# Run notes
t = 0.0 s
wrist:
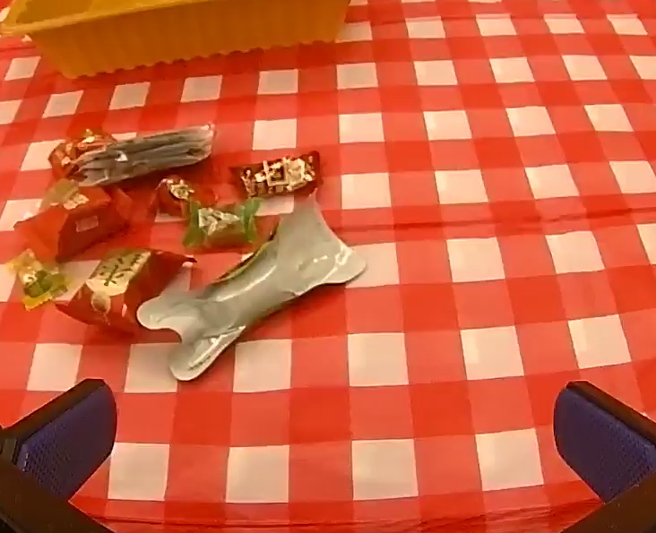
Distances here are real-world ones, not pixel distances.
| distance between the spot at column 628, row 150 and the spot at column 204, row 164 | 0.271m |
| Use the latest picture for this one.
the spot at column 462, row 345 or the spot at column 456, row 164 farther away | the spot at column 456, row 164 |
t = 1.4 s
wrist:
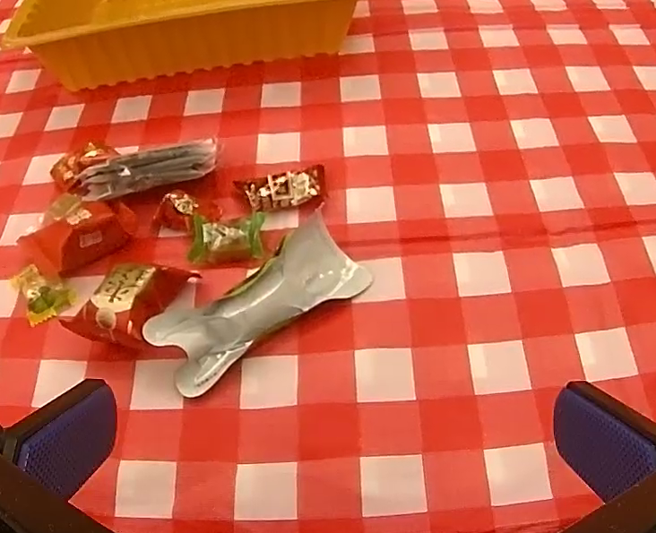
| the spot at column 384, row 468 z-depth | 0.287m |
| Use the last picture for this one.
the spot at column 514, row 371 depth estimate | 0.313m |
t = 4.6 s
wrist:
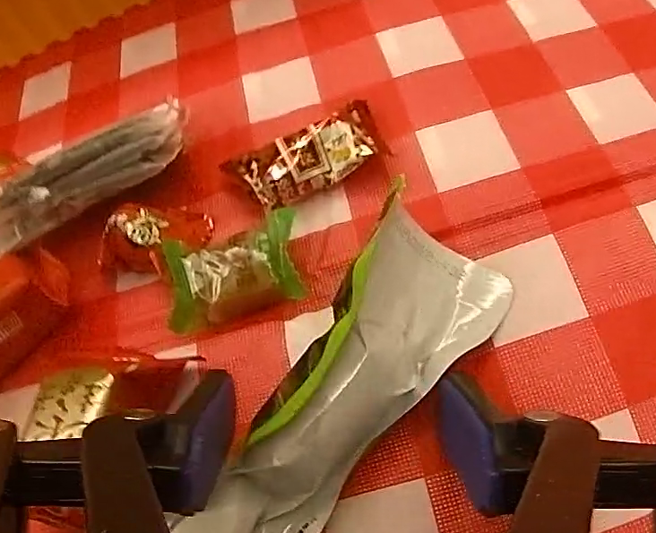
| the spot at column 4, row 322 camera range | 0.197m |
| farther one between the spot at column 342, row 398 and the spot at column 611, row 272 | the spot at column 611, row 272 |
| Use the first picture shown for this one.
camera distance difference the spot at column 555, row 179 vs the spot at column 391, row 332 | 0.054m |
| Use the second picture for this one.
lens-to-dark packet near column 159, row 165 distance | 0.381m |
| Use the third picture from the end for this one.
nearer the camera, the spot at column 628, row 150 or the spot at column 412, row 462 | the spot at column 412, row 462 |
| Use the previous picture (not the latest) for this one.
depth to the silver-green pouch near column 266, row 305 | 0.325m |
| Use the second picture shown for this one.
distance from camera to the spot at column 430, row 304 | 0.341m |
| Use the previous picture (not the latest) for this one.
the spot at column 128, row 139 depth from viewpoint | 0.445m |
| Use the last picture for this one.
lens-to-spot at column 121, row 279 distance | 0.219m |
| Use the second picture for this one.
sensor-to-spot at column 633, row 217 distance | 0.364m |
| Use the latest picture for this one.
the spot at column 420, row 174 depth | 0.213m |
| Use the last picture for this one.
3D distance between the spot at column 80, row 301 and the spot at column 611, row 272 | 0.170m |
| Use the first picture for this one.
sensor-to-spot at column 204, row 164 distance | 0.413m |
